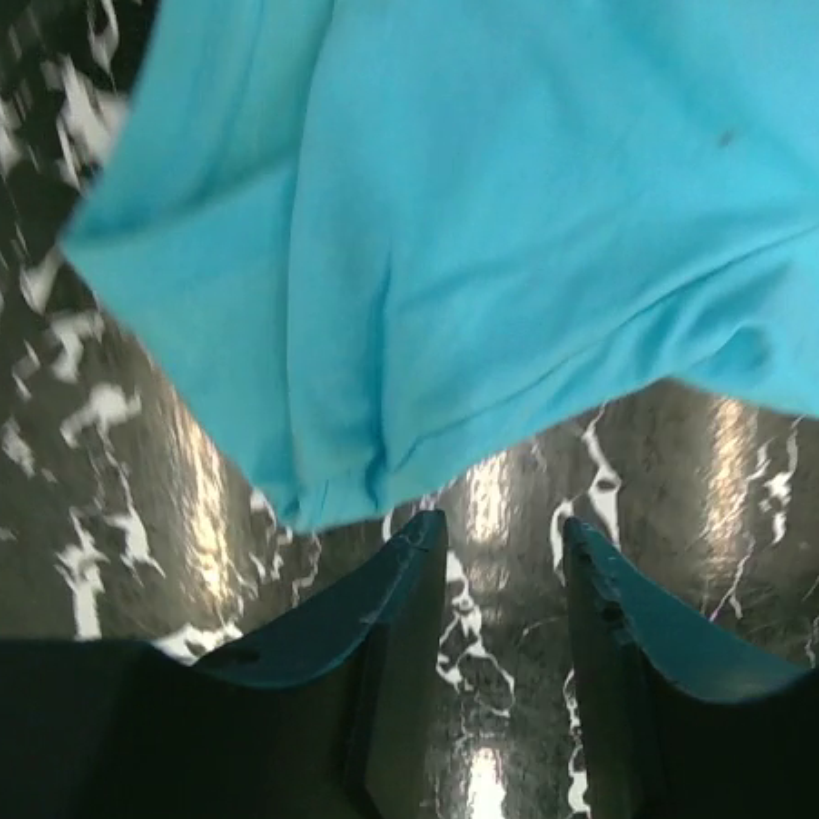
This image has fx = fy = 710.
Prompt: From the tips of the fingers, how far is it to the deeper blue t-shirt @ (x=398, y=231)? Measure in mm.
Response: Approximately 87mm

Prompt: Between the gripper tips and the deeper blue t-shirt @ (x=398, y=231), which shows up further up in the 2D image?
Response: The deeper blue t-shirt @ (x=398, y=231)

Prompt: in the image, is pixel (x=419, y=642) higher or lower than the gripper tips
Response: Lower

